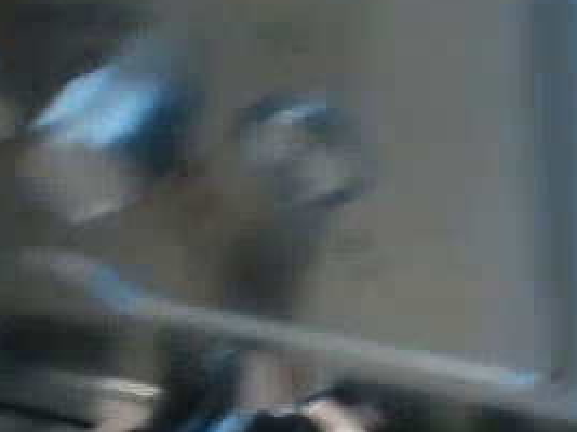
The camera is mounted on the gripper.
Input: I want to know how far point (206, 195) is from the camera. In m, please. Digits only.
Output: 0.208
Input: For this image, determine the depth of point (89, 292). In m, please. Digits only.
Output: 0.237
Input: How far from the camera would you say point (184, 24) is, in m? Digits only.
Output: 0.188
Input: Distance, point (351, 221) to point (184, 24), in m? Digits only.
Output: 0.038
Input: I wonder if point (279, 16) is further away from the camera than point (381, 353). Yes or no?
Output: No.
Input: What's the camera's distance to point (264, 312), in m? Digits only.
Output: 0.221
Input: Give me the range from the camera to point (351, 221). In m, please. Digits only.
Output: 0.198
